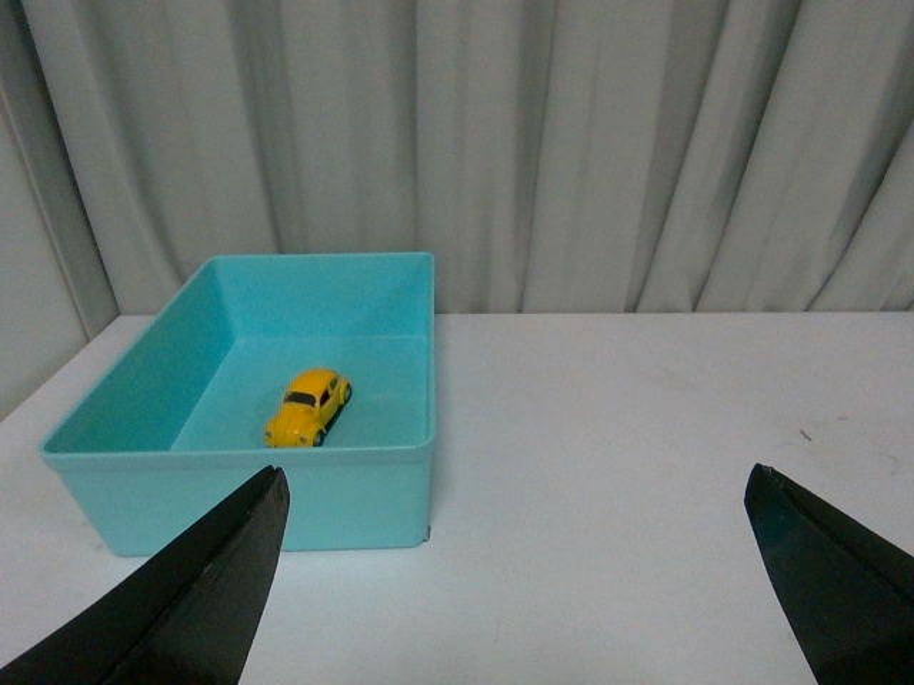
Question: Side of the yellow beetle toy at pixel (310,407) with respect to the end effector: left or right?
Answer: Left, as far as I can tell.

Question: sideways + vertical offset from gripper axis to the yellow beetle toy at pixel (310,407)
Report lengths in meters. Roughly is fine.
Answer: Move 0.13 meters to the left and 0.20 meters down.

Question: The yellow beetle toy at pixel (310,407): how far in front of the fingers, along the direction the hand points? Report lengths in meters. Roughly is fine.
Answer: Roughly 0.30 meters.

